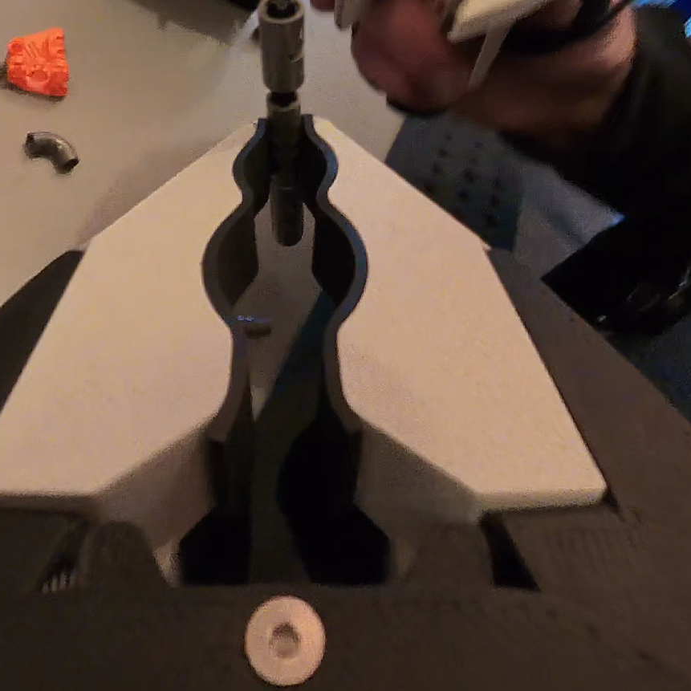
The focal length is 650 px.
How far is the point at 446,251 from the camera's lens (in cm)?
9.5

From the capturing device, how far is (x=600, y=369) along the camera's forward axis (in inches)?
3.23

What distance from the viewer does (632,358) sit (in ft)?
0.98

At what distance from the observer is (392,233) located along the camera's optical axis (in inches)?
3.85

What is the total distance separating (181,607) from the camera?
0.06m

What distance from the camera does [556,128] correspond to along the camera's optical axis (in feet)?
0.97

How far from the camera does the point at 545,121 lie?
0.896 ft

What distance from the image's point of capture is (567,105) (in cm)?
26.4

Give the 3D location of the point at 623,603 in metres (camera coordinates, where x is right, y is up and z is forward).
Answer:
(0.023, -0.020, 0.064)

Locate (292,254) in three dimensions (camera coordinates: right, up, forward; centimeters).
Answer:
(-2.6, 4.7, 30.8)

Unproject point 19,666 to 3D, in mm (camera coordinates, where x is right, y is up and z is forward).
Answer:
(-24, -22, 53)

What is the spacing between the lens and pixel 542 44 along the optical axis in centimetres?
22.3
